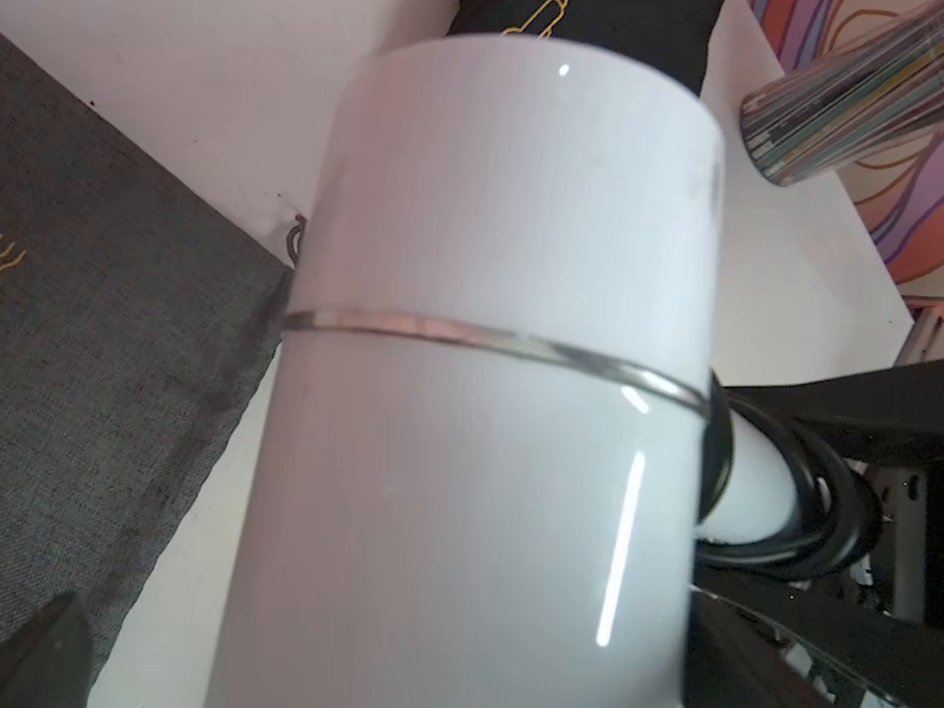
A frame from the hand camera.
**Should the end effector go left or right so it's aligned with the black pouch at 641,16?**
right

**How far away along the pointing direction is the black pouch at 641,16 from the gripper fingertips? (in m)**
approximately 0.342 m

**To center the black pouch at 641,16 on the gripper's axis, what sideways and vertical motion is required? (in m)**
right 0.158 m / up 0.049 m

